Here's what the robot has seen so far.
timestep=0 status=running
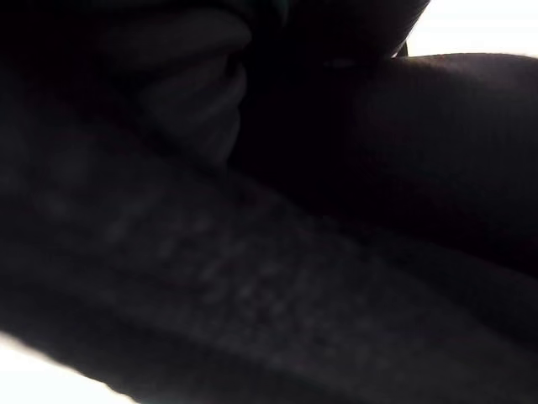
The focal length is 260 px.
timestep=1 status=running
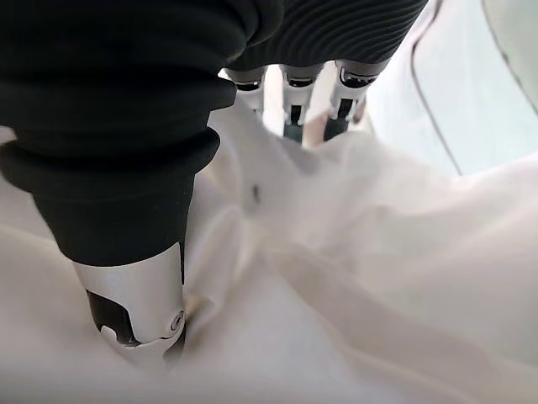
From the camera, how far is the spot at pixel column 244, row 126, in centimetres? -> 12.6 cm
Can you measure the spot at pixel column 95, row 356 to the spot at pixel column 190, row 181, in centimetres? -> 6.7 cm
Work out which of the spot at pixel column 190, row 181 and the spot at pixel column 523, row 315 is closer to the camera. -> the spot at pixel column 190, row 181
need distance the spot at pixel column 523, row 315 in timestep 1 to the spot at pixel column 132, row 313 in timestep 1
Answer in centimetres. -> 14.2 cm
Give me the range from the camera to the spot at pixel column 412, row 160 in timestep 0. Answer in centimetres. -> 7.0 cm
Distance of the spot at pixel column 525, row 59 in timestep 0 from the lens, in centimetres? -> 6.9 cm
